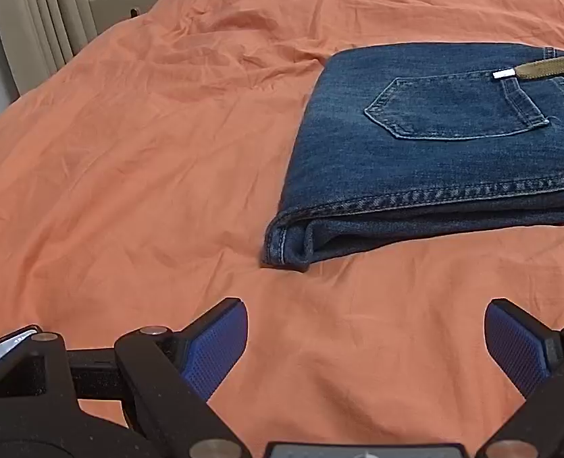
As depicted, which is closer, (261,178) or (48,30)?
(261,178)

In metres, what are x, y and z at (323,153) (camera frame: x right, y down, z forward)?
(0.030, -0.057, 0.369)

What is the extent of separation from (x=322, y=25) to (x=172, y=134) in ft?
0.839

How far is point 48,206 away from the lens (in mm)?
407

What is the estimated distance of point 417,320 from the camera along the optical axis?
27.6 centimetres

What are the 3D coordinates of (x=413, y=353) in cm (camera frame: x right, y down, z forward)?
(7.0, 6.9, 26.1)

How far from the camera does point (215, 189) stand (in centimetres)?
39.9

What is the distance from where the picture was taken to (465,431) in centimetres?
22.2

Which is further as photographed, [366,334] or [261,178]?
[261,178]

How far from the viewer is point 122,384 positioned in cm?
9.5

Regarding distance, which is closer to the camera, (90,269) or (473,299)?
(473,299)

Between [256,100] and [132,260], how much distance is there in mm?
224

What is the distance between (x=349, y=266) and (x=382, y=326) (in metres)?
0.051

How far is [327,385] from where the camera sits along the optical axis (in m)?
0.259

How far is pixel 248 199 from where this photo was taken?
384mm

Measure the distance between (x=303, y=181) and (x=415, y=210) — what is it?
8.3cm

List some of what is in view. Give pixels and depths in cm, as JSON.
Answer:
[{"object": "blue jeans", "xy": [471, 141], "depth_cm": 34.3}, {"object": "orange bed sheet", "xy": [93, 168], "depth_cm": 43.5}]

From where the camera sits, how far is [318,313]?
295 millimetres
